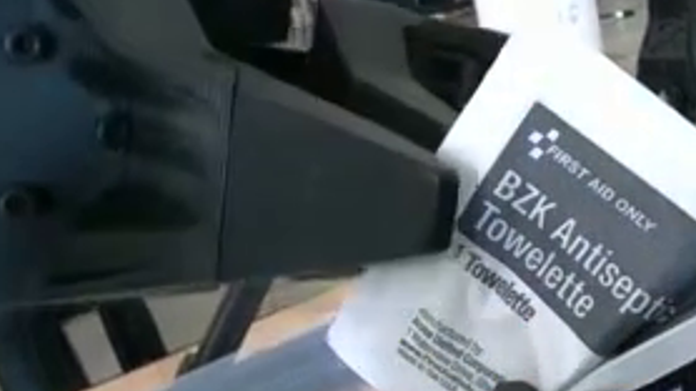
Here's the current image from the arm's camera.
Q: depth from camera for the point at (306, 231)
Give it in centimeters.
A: 11.2 centimeters
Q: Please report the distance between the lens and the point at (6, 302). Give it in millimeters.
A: 136 millimeters
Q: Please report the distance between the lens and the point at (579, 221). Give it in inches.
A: 4.0 inches
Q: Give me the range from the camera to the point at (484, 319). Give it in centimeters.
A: 10.5 centimeters
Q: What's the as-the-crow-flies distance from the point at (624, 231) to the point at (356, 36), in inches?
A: 3.2 inches
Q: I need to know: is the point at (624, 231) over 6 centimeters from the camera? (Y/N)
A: Y
